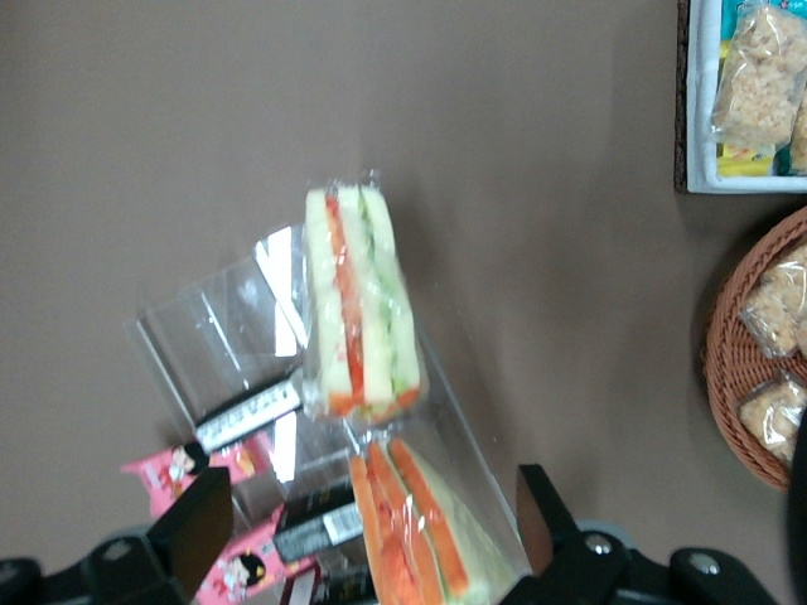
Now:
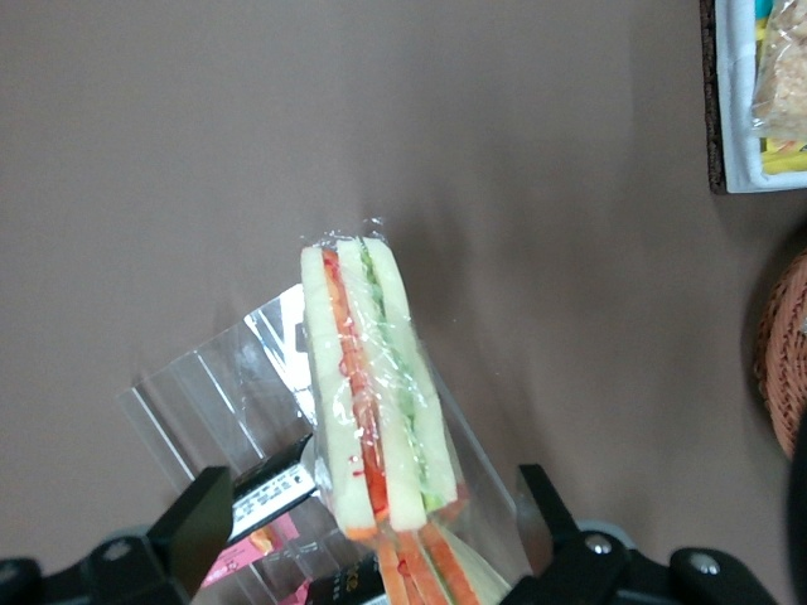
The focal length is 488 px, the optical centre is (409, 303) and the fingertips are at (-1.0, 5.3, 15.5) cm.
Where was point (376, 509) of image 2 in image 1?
[354, 386]
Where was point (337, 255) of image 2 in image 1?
[338, 198]
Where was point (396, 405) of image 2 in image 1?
[377, 313]
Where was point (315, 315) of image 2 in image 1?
[315, 242]
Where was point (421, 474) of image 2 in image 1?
[392, 364]
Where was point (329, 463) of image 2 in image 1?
[318, 358]
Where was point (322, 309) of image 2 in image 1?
[321, 238]
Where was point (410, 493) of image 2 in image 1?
[382, 377]
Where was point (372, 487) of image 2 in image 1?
[352, 369]
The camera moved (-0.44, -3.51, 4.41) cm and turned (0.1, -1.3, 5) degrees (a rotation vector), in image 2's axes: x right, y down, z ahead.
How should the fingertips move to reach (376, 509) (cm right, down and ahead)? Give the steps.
Match in image 1: (354, 386)
Lens distortion: small
Corrected for the turn = (354, 386) rotated by (-0.1, 1.3, -5) degrees = (373, 391)
Shift in y = 391 - 509 = -118 px
Pixels from centre = 391 - 303 = 88 px
Depth = (focal length * move down - pixels from centre * move ahead) / shift = (488 * (-3.51) - 88 * 4.41) / (-118) = (-1712.88 - 388.08) / (-118) = -2100.96 / (-118) = 17.8 cm
Right of the camera = (x - centre x) * depth / focal length = (376 - 409) * 17.8 / 488 = -1.2 cm
Down from the camera = (y - centre y) * depth / focal length = (509 - 303) * 17.8 / 488 = 7.5 cm
Offset = (right, down, depth) - fingertips = (-1.2, 7.5, 17.8) - (-1.0, 5.3, 15.5) = (-0.2, 2.2, 2.3) cm
Between the fingers? no
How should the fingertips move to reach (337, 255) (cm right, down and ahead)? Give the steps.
Match in image 1: (338, 198)
Lens distortion: small
Corrected for the turn = (338, 198) rotated by (-0.1, 1.3, -5) degrees = (340, 205)
Shift in y = 205 - 255 = -50 px
Pixels from centre = 205 - 303 = -98 px
Depth = (focal length * move down - pixels from centre * move ahead) / shift = (488 * (-3.51) - (-98) * 4.41) / (-50) = (-1712.88 - (-432.18)) / (-50) = -1280.7 / (-50) = 25.6 cm
Right of the camera = (x - centre x) * depth / focal length = (337 - 409) * 25.6 / 488 = -3.8 cm
Down from the camera = (y - centre y) * depth / focal length = (255 - 303) * 25.6 / 488 = -2.5 cm
Offset = (right, down, depth) - fingertips = (-3.8, -2.5, 25.6) - (-1.0, 5.3, 15.5) = (-2.8, -7.8, 10.1) cm
Between the fingers? no
